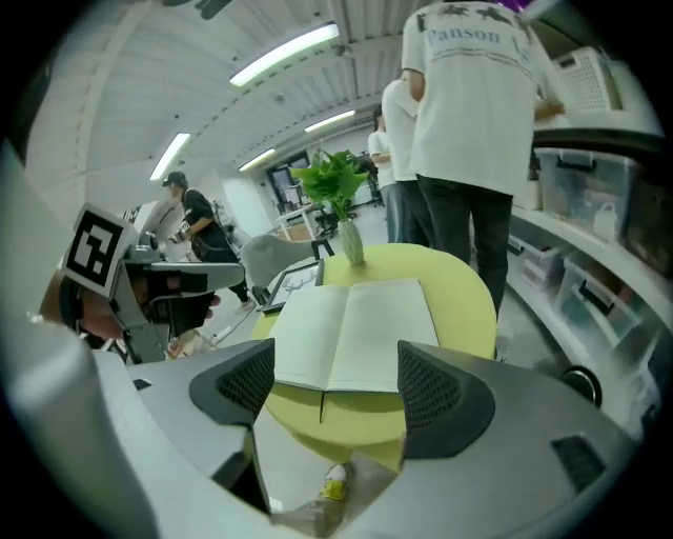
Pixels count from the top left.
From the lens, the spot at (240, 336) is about 1.37 metres away.
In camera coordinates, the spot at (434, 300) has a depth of 0.24 metres.
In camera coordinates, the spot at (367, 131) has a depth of 4.09 metres.
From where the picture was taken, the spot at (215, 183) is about 3.38 metres away.
